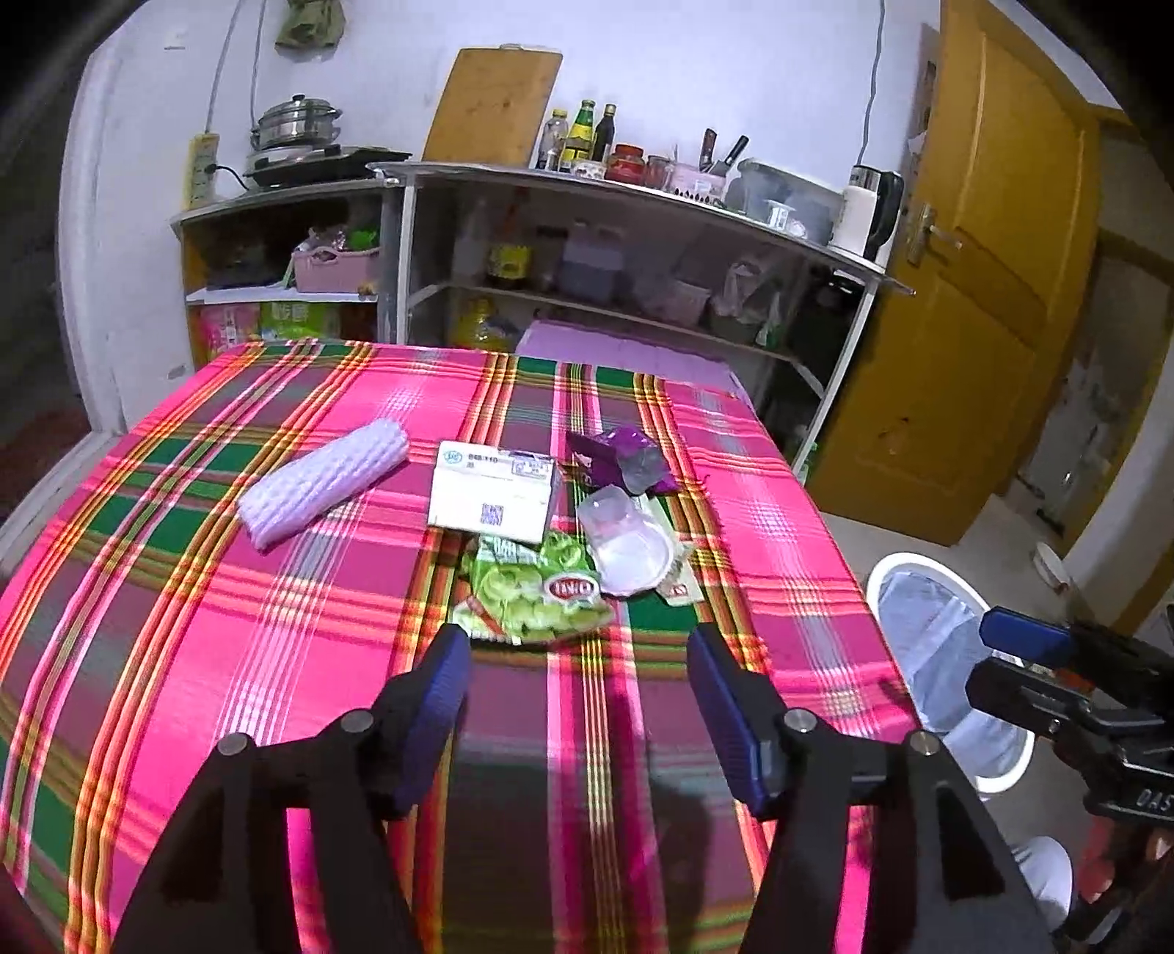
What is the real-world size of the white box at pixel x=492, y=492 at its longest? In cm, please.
It's 5.3 cm long.
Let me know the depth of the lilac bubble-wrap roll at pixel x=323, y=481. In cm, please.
That's 21.3 cm.
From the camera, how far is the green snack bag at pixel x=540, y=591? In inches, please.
Approximately 7.1 in.
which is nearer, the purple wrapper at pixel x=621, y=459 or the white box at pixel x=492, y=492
The nearer one is the white box.
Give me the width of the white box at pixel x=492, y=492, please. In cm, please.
About 3.6 cm.
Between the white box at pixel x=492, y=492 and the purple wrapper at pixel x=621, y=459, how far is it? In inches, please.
It's about 3.8 in.
